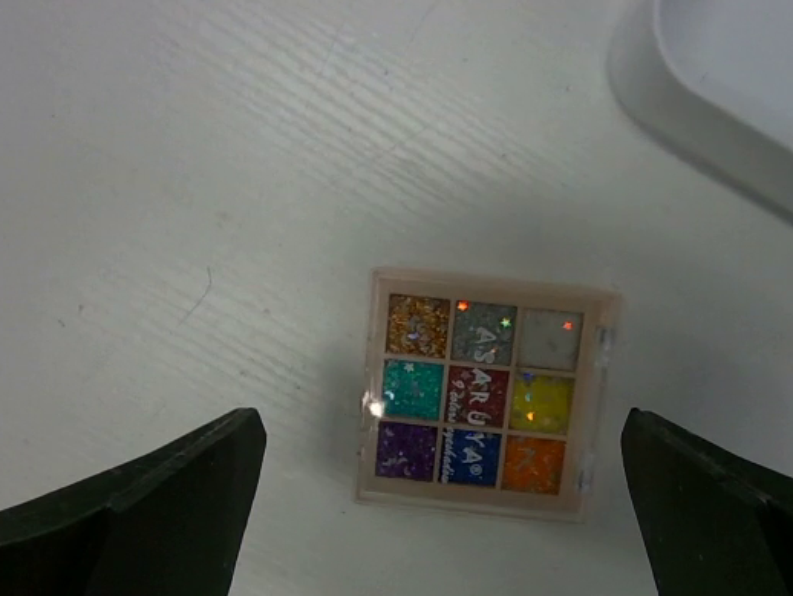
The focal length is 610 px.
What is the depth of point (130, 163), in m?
0.174
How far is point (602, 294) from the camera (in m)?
0.175
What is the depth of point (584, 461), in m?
0.184
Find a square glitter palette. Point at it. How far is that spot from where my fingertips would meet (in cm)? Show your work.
Where the fingertips would meet: pixel (438, 422), depth ≈ 14.9 cm
Square glitter palette: pixel (489, 394), depth ≈ 17.8 cm
Forward = object depth - fingertip depth = 17.8 - 14.9 = 2.9 cm
Right of the fingertips ≈ 1.5 cm
Down from the fingertips ≈ -0.4 cm
Straight-line distance = √(forward² + right² + down²) = √(2.9² + 1.5² + (-0.4)²) = 3.3 cm
